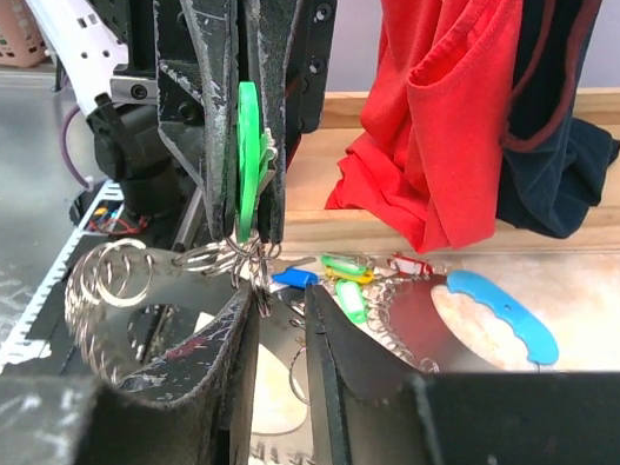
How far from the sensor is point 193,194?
54.1cm

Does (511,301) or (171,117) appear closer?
(171,117)

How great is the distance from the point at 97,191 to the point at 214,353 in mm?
532

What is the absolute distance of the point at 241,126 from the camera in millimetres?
89

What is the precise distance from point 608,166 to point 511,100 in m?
0.353

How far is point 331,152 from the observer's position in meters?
0.595

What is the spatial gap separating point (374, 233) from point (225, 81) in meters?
0.360

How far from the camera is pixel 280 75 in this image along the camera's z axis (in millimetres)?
115

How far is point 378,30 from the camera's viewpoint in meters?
0.677

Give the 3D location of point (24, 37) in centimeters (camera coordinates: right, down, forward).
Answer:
(-46.8, -32.0, 73.2)

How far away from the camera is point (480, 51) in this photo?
290 millimetres

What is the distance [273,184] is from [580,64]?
29.0 cm

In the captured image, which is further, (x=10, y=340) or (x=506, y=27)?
(x=10, y=340)

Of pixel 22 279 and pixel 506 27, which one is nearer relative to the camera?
pixel 506 27

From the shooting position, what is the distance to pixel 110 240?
19.44 inches

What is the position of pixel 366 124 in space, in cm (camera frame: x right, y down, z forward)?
(5.9, -11.4, 48.9)

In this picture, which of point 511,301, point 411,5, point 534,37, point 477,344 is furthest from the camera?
point 511,301

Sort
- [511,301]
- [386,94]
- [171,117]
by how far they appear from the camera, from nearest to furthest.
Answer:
[171,117] < [511,301] < [386,94]

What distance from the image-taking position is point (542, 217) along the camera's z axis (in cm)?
36.7

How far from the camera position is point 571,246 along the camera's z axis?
0.472 metres

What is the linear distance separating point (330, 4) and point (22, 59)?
0.801 m

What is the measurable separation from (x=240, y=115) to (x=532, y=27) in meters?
0.267

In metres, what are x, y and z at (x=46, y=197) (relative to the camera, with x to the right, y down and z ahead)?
(-0.320, -0.043, 0.546)
